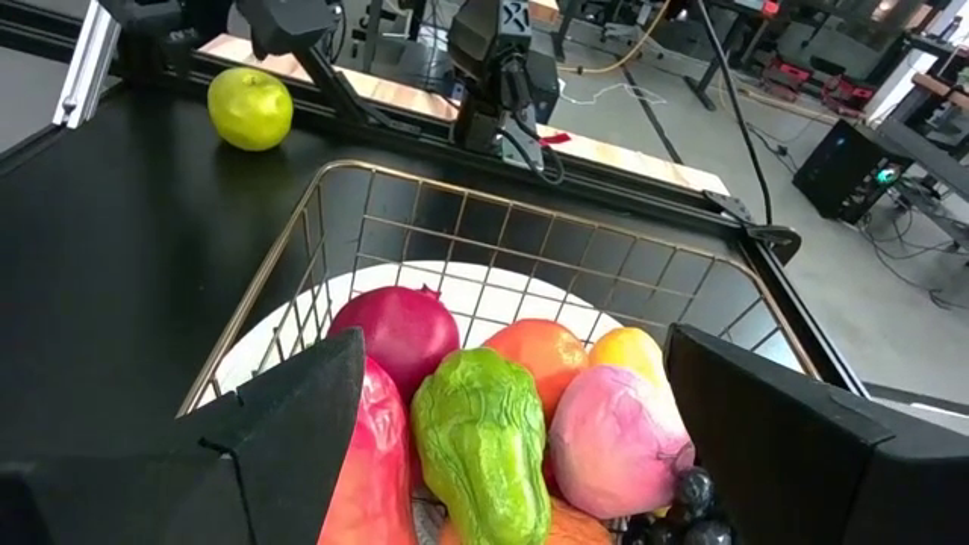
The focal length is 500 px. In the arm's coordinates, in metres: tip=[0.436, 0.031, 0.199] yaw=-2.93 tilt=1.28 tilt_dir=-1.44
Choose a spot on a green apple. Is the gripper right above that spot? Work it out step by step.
Green apple: at (250, 100)
Where the gripper would land: below the image
Gap right in the image ≈ -0.193 m
Gap up in the image ≈ 0.367 m
Image right, in the arm's axes = (cos(yaw), sin(yaw)) = (cos(-2.93), sin(-2.93)) = (-0.978, -0.210)
Image up, in the arm's axes = (-sin(yaw), cos(yaw)) = (0.210, -0.978)
Move = gap right × image right + gap up × image up = -0.193 × (-0.978, -0.210) + 0.367 × (0.210, -0.978) = (0.266, -0.318) m
New position = tip + move = (0.436, 0.031) + (0.266, -0.318) = (0.702, -0.287) m
Length of the move = √(0.266² + (-0.318)²) = 0.415 m
Lined up (within 0.02 m)? 0.415 ≥ 0.02, so no
